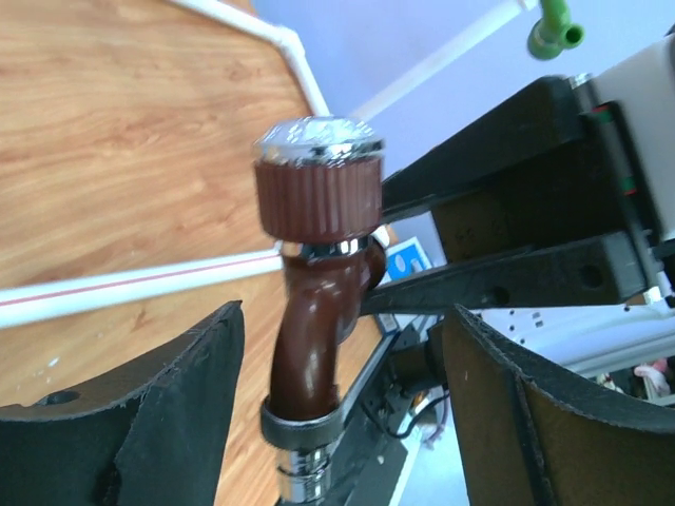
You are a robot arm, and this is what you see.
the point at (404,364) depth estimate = 60.1 cm.
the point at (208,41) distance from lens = 63.3 cm.
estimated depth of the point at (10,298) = 31.4 cm.
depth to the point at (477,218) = 19.2 cm.
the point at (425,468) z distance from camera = 59.1 cm.
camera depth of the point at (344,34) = 79.5 cm.
